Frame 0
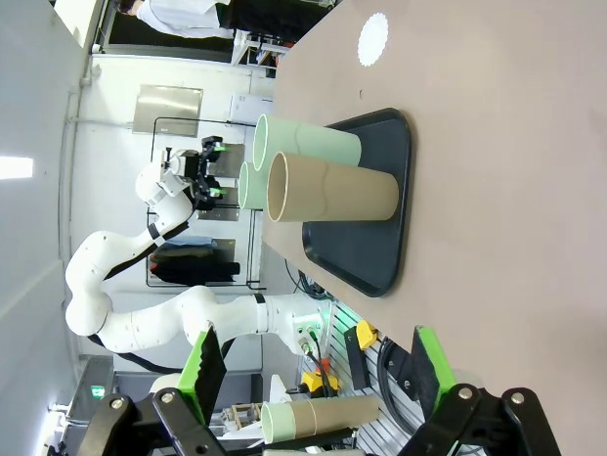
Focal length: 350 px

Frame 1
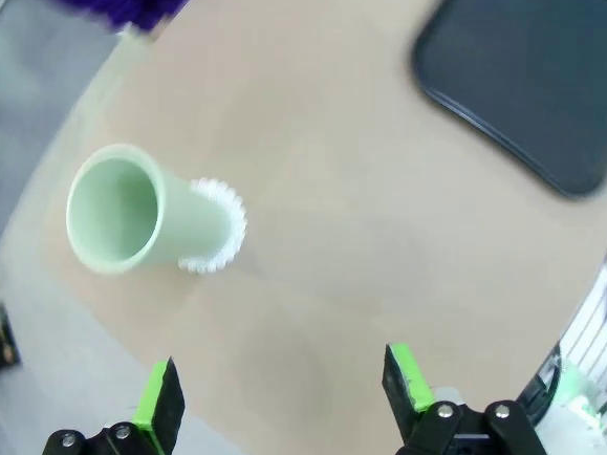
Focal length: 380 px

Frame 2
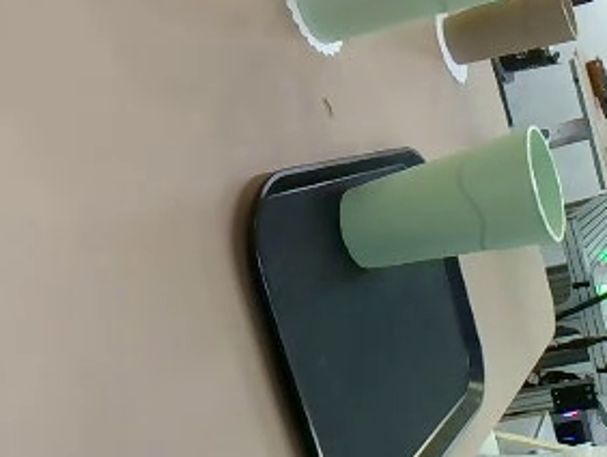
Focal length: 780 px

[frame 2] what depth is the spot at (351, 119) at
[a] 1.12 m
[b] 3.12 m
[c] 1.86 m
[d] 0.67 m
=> [d] 0.67 m
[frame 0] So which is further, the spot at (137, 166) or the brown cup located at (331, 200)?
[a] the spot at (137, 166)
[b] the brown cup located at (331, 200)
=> [a] the spot at (137, 166)
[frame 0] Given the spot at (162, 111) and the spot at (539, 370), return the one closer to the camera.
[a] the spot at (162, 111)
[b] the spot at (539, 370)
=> [b] the spot at (539, 370)
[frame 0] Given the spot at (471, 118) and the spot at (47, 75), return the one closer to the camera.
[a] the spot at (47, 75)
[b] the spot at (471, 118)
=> [b] the spot at (471, 118)
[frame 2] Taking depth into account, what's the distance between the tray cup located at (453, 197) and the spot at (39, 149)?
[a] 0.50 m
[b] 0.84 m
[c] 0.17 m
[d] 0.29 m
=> [d] 0.29 m
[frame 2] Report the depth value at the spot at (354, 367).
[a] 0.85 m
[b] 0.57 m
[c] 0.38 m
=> [b] 0.57 m
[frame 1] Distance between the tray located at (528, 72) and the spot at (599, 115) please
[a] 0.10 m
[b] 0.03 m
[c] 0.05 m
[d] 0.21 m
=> [a] 0.10 m
